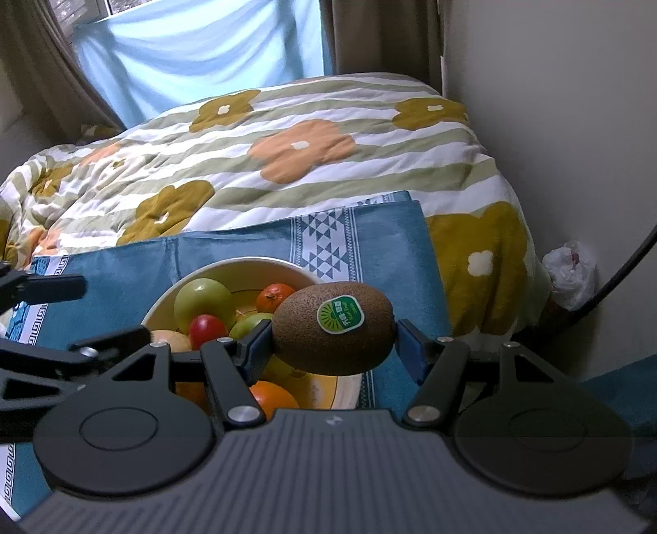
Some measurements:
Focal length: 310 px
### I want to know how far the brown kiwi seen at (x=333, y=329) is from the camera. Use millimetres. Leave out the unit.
122

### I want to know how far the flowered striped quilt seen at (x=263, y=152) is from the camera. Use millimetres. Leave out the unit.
786

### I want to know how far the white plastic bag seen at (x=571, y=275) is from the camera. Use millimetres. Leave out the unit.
534

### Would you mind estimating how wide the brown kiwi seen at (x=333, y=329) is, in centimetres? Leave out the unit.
5.3

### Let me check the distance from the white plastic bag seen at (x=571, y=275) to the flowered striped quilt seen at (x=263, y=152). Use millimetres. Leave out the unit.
834

